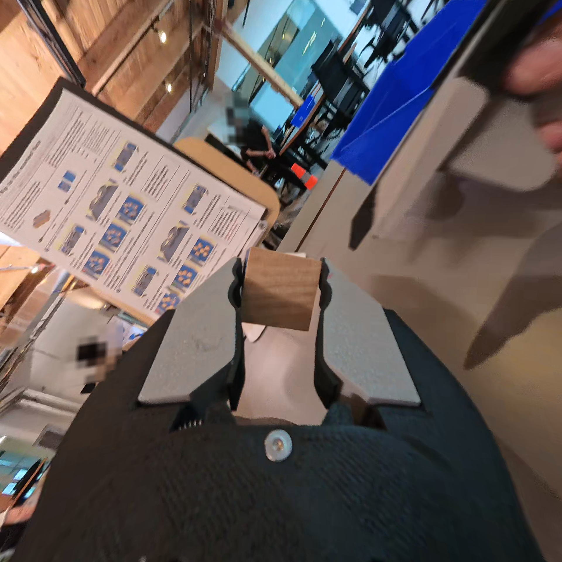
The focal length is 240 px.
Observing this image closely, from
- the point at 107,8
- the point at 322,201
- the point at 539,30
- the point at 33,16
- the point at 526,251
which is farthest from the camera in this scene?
the point at 107,8

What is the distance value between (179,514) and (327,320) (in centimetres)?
6.4

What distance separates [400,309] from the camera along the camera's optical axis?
0.798 feet

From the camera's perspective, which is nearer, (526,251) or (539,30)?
(539,30)

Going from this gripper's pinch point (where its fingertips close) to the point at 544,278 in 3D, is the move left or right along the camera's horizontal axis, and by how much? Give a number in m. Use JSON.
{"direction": "right", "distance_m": 0.181}

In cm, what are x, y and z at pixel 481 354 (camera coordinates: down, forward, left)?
(5.2, 16.8, -14.2)

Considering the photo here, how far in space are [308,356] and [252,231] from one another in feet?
0.805

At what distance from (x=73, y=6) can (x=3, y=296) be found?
14.024 feet

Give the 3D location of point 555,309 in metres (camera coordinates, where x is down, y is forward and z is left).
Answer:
(0.018, 0.148, -0.173)

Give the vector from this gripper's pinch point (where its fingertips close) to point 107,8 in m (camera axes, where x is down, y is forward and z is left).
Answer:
(-3.539, 2.917, 2.258)

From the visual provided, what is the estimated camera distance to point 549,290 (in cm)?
15.6

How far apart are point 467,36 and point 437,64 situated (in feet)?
1.215

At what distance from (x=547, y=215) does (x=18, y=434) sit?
26.112 ft

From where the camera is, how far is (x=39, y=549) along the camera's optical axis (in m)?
0.040

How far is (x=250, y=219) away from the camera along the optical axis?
1.459ft

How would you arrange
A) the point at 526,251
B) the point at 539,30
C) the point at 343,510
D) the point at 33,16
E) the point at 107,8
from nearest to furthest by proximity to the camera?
1. the point at 343,510
2. the point at 539,30
3. the point at 526,251
4. the point at 33,16
5. the point at 107,8

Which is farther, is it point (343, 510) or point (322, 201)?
point (322, 201)

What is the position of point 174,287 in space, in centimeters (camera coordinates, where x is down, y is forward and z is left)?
(1.2, 43.6, 19.6)

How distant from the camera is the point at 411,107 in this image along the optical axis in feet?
0.824

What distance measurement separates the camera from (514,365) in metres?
0.150

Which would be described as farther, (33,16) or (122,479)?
(33,16)

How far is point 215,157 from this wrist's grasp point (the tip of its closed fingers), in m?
0.388

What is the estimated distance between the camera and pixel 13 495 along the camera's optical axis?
137.23 inches

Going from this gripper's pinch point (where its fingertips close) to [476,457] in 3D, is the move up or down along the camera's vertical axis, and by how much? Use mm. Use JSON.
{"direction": "down", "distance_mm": 53}

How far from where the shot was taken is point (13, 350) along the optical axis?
4344 millimetres

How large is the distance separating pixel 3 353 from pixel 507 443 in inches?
265.71

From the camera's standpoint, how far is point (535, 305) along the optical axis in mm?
157
